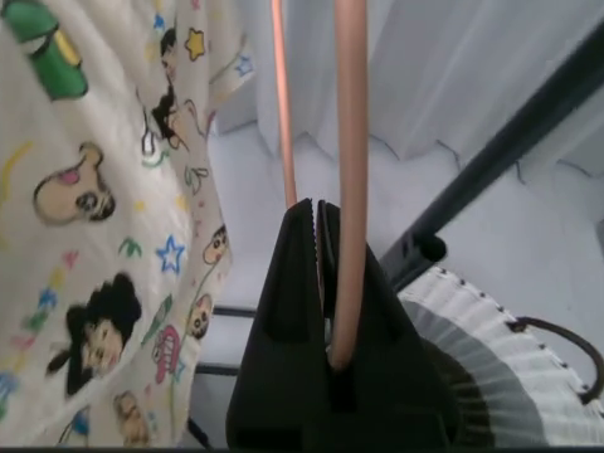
Input: From the camera's point of view, is the point at x=496, y=230 more than 70 centimetres away?
Output: Yes.
Input: Of the point at x=423, y=57 and the point at x=579, y=306, which has the smaller depth?
Output: The point at x=423, y=57.
Input: In this picture, how far from the camera is the point at x=583, y=263? Round it. Say it as you would aloud.
Output: One hundred twenty-five centimetres.
